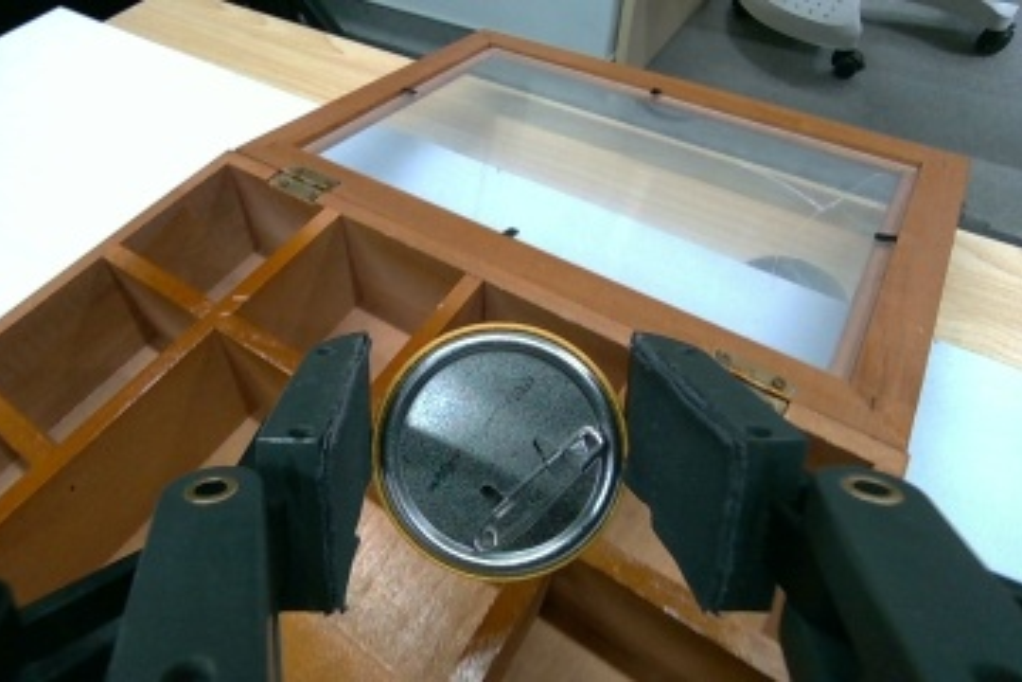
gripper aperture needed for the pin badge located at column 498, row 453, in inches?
approximately 1.5 in
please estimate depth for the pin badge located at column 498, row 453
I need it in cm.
approximately 9.4 cm
